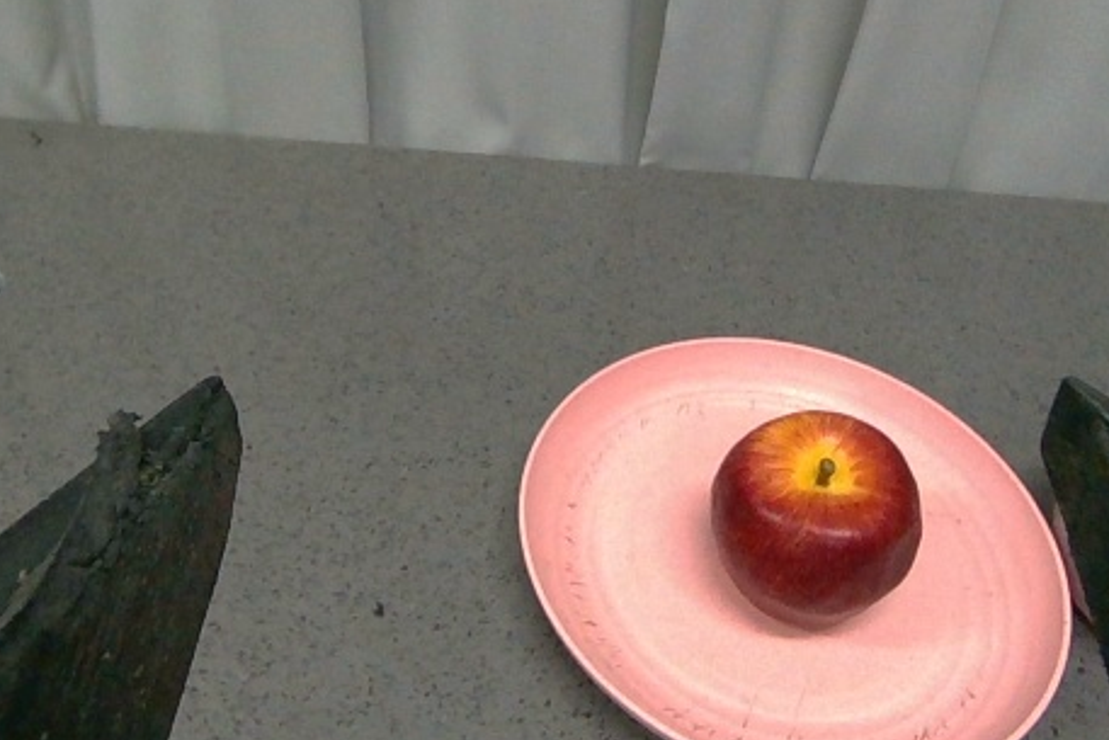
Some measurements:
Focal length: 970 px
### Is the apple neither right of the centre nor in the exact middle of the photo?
no

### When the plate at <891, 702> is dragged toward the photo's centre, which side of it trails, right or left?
right

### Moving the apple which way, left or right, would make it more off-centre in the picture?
right

